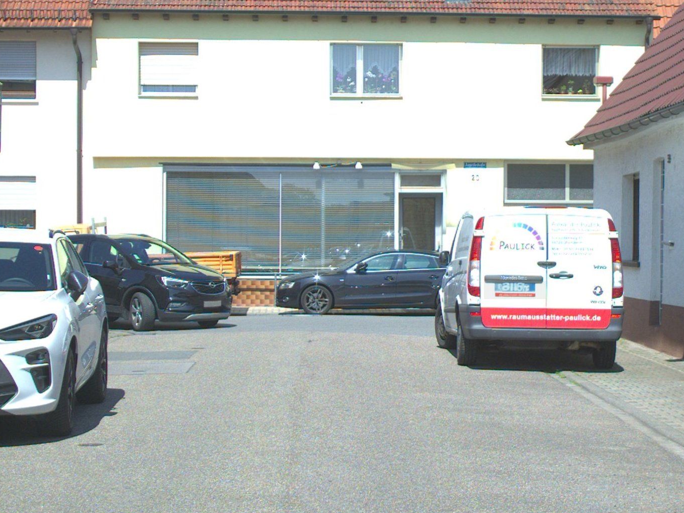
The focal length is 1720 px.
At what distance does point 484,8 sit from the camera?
1502 inches

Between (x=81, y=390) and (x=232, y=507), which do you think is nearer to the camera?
(x=232, y=507)

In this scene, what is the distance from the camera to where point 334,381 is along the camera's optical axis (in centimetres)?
1796

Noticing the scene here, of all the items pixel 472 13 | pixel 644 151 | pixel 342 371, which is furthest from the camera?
pixel 472 13

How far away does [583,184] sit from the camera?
127 ft

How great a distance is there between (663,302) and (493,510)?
14547 millimetres

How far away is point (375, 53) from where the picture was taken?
38.4m

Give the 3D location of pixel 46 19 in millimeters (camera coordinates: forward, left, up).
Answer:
(37906, 6522, 5195)

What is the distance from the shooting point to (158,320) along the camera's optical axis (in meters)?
29.2

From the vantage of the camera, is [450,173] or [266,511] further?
[450,173]

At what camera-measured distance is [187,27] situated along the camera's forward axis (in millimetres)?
38173

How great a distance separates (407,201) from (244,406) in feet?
76.7

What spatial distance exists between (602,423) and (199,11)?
24878 millimetres

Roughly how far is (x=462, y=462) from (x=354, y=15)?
2716 cm

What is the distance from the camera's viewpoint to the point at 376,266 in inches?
1391

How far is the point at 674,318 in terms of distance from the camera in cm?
2370

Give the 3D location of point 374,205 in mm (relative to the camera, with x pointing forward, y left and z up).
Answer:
(42385, -809, 1253)

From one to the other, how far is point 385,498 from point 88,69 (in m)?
29.5

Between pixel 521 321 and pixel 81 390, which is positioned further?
pixel 521 321

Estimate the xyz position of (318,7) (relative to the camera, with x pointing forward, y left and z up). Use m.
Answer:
(38.12, 0.51, 5.48)

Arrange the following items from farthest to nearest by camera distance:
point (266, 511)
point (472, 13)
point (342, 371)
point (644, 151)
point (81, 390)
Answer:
1. point (472, 13)
2. point (644, 151)
3. point (342, 371)
4. point (81, 390)
5. point (266, 511)

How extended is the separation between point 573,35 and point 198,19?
27.3 feet

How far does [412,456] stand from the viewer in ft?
39.1
